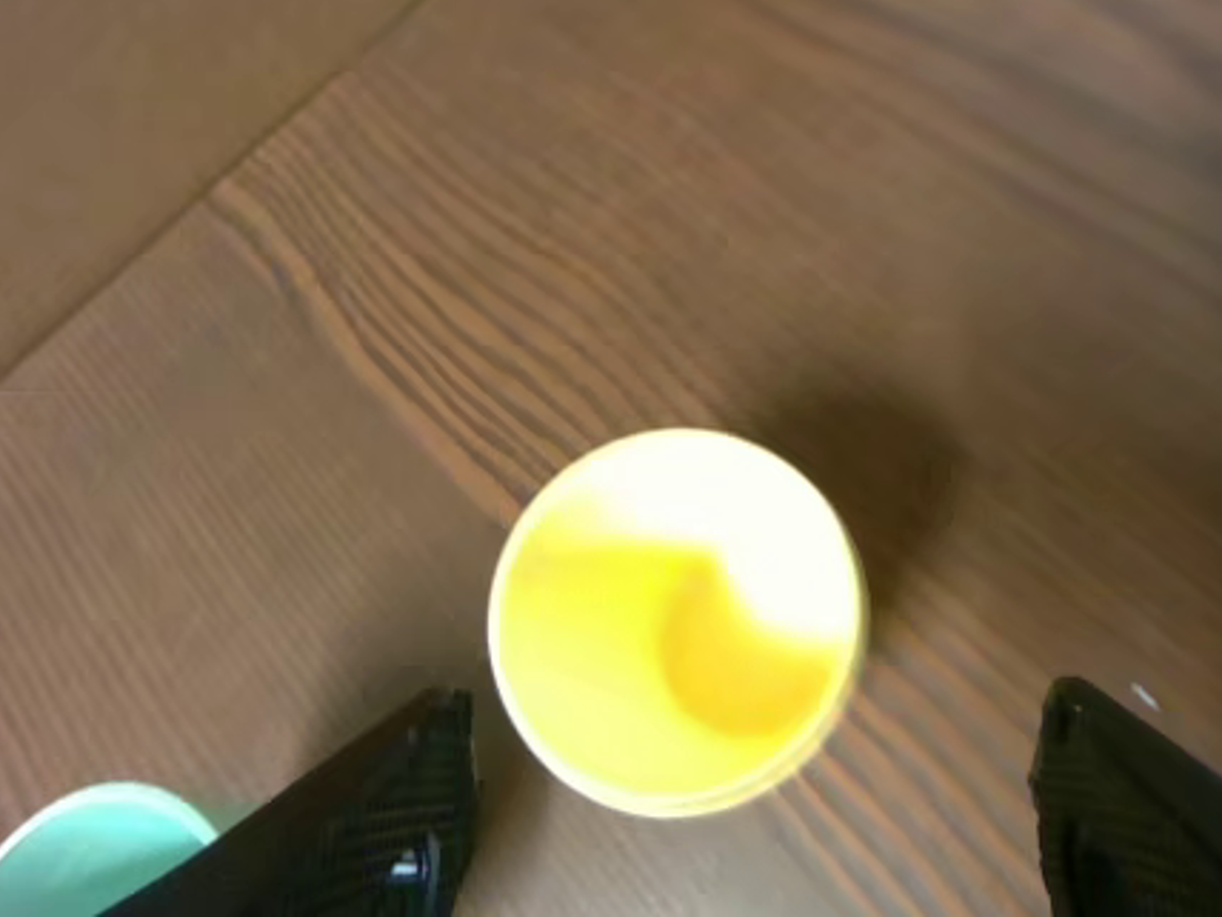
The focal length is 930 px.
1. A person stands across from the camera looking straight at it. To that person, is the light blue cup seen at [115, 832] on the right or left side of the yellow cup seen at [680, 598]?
right
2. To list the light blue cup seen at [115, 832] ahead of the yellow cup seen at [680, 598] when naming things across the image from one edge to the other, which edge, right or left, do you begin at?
left
